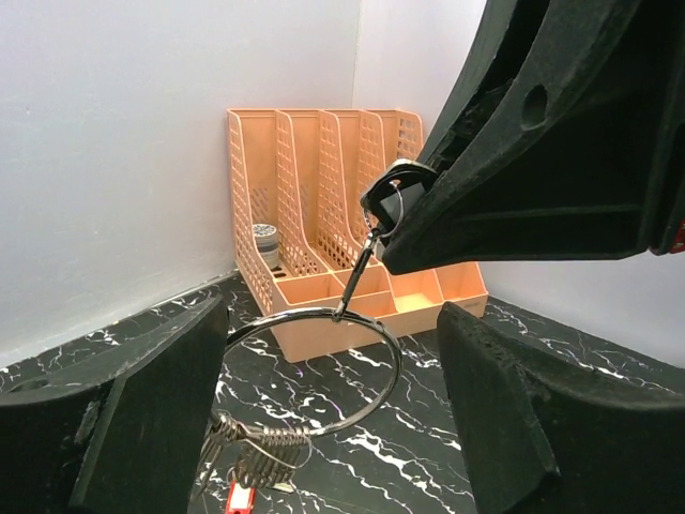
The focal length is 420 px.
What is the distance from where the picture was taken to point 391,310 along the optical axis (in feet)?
1.932

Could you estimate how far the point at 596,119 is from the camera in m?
0.100

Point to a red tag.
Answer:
(240,499)

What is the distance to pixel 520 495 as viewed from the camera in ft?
0.265

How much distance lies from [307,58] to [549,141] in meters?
0.738

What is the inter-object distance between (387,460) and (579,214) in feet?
1.185

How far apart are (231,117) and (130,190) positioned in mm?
191

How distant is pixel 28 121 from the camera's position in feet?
1.585

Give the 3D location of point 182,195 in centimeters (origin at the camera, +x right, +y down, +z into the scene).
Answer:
(-24.1, -10.2, 66.2)

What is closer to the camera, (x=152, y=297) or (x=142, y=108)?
(x=142, y=108)

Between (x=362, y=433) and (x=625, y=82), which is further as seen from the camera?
(x=362, y=433)

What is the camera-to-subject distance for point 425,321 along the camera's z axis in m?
0.611

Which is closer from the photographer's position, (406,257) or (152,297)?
(406,257)

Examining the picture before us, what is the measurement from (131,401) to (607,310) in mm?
738

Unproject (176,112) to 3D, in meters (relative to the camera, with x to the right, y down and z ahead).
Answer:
(-0.234, -0.216, 0.615)

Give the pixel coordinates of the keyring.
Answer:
[321, 369]

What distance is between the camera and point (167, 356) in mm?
98

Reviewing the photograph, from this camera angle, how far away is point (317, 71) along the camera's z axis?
0.782m

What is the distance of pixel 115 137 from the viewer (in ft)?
1.837
